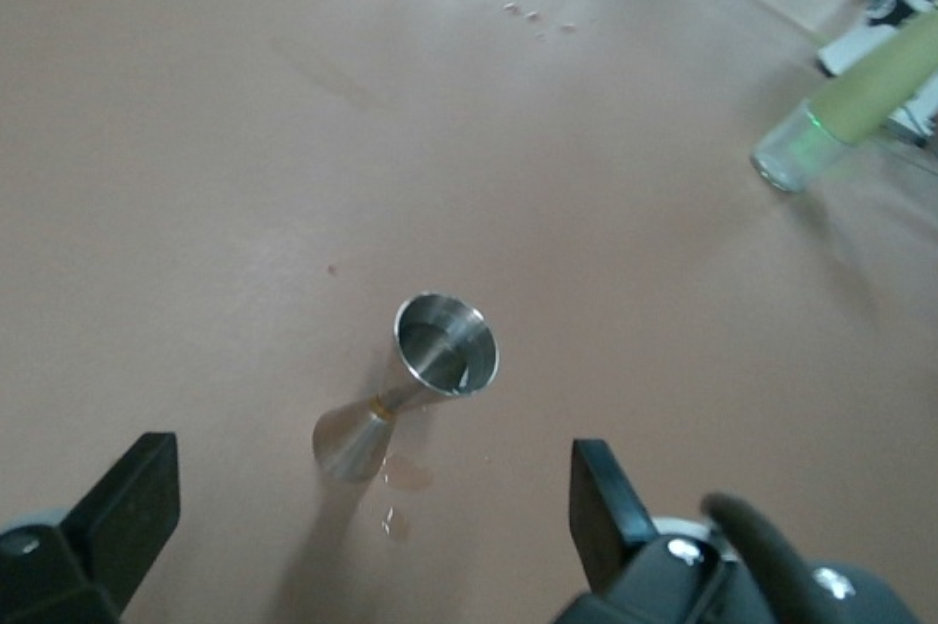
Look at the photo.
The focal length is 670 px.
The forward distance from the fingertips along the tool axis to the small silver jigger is 13.7 cm.
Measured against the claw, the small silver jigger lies right.
